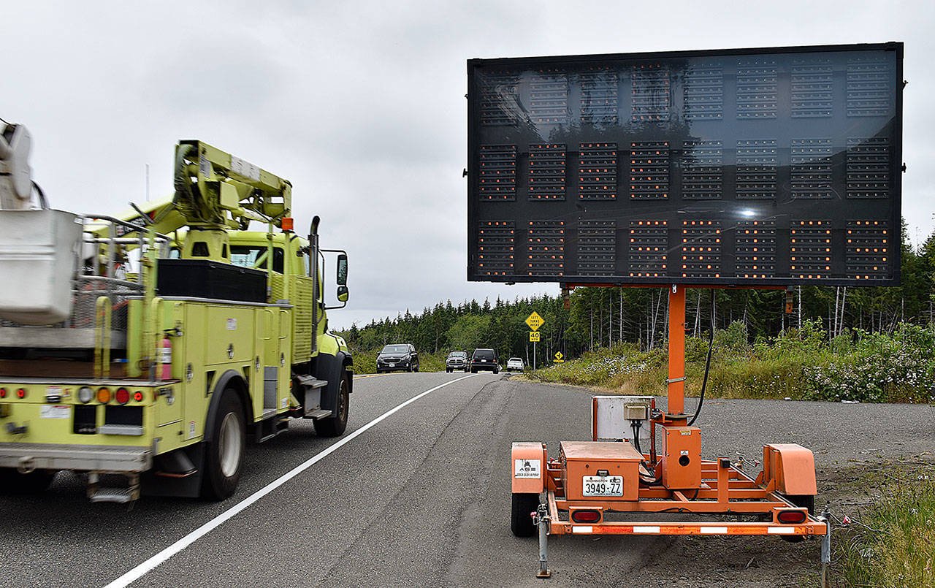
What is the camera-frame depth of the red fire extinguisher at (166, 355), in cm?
593.4
